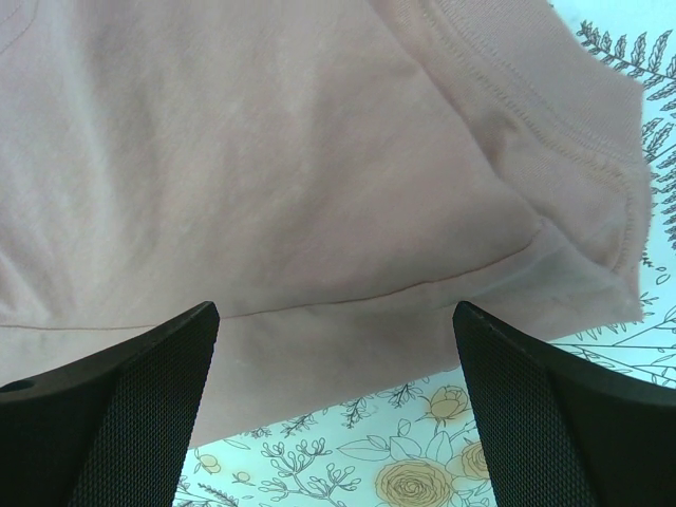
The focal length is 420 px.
Q1. which is deeper point 509,303 or point 161,370
A1. Point 509,303.

Q2. I want to know how far point 164,94 is from the camera. In cm, please.
A2. About 14.8 centimetres.

Q3. What is the direct line distance between point 161,370 and point 458,248, in cm?
A3. About 10.4 centimetres.

Q4. Given 7 centimetres, is point 198,110 nearer the camera than that? Return a boolean.
A4. False

Q5. What's the camera depth reading for point 458,248, in cm?
A5. About 14.9 centimetres.

Q6. Camera-to-point 527,174 range, in cm?
A6. About 14.2 centimetres.

